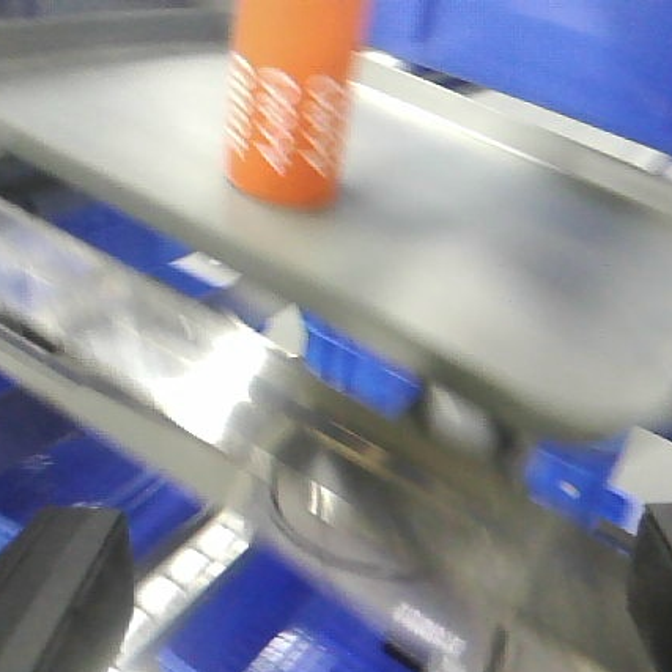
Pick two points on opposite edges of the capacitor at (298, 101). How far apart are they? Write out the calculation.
True span ~ 4.5 cm
Edge pixels: (229, 97), (348, 105)
Span in pixels = sqrt((348 - 229)**2 + (105 - 97)**2) = 119 px
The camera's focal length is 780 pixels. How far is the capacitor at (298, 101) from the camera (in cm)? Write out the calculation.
Distance from the camera = focal length * true span / span in pixels = 780 * 4.5 / 119 = 29.5 cm
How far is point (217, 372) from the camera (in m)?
0.238
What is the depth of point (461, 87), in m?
0.573
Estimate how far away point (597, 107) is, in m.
0.537
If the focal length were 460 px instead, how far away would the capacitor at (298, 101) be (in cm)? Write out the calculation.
Distance from the camera = focal length * true span / span in pixels = 460 * 4.5 / 119 = 17.4 cm
